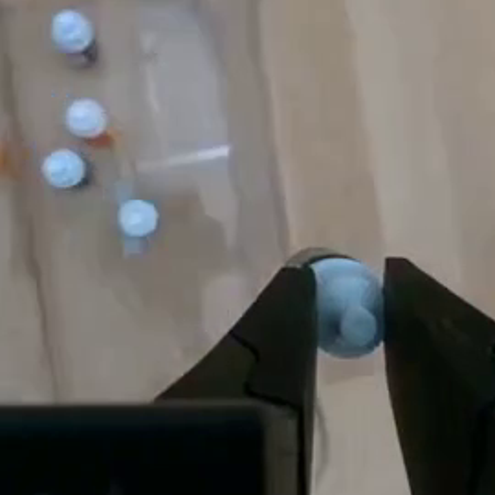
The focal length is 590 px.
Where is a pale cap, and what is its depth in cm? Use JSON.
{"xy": [345, 299], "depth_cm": 10.2}
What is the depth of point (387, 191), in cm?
34.2
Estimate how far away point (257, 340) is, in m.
0.07
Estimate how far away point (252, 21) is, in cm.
33.3
